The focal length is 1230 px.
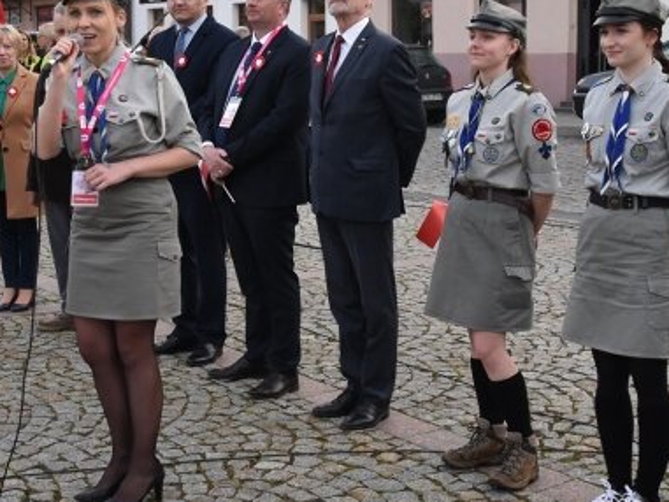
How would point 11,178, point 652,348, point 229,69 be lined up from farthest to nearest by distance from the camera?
point 11,178 → point 229,69 → point 652,348

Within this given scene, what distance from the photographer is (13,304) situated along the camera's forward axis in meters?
7.51

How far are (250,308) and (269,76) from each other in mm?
1151

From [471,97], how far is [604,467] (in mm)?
1491

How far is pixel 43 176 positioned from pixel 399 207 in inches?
59.0

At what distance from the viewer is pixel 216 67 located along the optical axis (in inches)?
246

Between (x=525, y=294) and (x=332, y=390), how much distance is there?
1.58 m

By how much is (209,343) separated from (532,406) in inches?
69.8

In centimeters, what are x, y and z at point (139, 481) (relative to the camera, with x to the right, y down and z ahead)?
(-67, 80, 428)

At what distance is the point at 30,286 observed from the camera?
7.55 meters

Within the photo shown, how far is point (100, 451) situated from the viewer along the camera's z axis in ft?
16.1

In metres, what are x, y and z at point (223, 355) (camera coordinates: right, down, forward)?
(-0.59, 0.55, 6.53)

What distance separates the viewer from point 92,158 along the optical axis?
13.8ft

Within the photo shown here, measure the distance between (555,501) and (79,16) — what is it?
2.36 metres

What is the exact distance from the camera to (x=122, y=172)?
4057 mm

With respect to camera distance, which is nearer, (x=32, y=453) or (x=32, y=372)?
(x=32, y=453)

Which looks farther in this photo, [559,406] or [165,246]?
[559,406]

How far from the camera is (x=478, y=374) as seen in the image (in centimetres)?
465

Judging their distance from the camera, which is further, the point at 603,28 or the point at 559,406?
the point at 559,406

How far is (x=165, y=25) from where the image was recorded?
260 inches

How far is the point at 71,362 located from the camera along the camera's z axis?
20.8ft

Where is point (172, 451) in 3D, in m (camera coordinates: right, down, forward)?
(-0.64, 0.80, 4.91)

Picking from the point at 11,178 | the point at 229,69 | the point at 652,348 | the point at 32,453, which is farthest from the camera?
the point at 11,178
